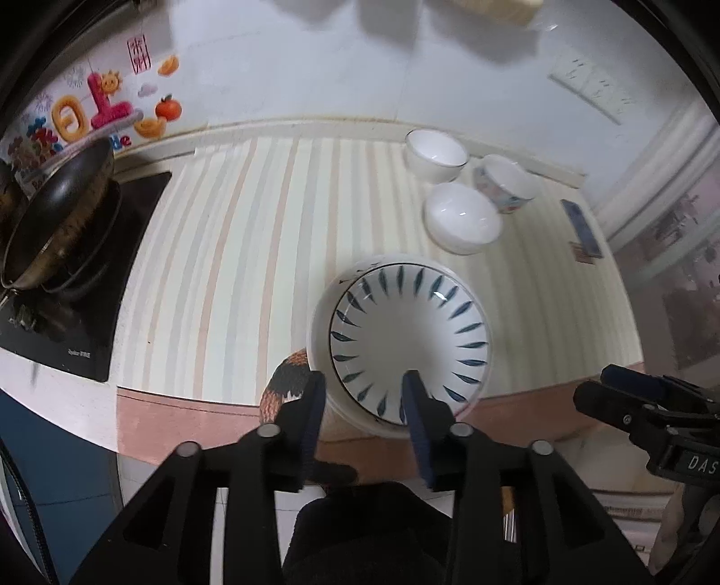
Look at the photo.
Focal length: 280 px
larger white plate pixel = <321, 324>
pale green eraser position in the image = No pale green eraser in this image.
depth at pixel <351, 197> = 405mm.
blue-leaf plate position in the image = <409, 333>
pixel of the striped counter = <234, 252>
